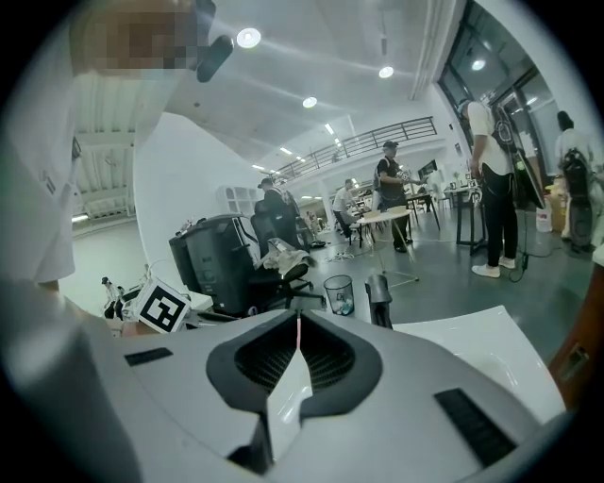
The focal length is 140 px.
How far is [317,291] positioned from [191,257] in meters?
1.40

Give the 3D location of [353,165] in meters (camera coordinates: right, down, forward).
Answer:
(2.003, -2.836, 5.001)

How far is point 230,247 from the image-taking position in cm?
122.6

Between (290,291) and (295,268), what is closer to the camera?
(295,268)

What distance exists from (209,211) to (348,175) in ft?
16.76

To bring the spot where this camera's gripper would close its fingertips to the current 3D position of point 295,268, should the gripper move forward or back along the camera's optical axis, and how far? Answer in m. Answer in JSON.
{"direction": "forward", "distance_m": 0.995}

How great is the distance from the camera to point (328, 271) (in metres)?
2.04

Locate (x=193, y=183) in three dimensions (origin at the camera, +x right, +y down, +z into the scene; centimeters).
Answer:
(-186.4, -95.7, 203.9)

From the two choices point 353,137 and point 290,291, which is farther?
point 353,137

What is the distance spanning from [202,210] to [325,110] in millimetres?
5353

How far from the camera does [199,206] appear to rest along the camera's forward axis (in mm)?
2084

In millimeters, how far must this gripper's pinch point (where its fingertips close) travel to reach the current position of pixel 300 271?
989

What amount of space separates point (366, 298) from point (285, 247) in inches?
35.55

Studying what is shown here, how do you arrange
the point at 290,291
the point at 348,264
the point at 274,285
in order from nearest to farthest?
the point at 274,285, the point at 290,291, the point at 348,264

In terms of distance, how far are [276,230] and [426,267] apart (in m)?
1.70

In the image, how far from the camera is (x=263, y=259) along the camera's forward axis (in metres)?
1.39

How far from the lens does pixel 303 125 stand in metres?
4.80

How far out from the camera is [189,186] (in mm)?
1948

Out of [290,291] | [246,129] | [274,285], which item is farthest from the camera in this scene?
[246,129]

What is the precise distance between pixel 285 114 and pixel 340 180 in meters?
3.30

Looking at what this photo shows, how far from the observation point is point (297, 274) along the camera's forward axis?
1066 mm

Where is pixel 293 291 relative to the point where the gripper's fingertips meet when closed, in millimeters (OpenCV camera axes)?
(-67, 462, 1220)

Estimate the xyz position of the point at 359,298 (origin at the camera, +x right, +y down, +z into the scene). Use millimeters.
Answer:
(526, 550, 1201)

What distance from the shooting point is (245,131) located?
4.69 m

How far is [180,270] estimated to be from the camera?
4.472 ft

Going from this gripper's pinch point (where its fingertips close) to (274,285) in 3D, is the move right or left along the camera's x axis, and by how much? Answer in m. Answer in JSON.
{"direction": "left", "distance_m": 0.206}

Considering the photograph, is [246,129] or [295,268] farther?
[246,129]
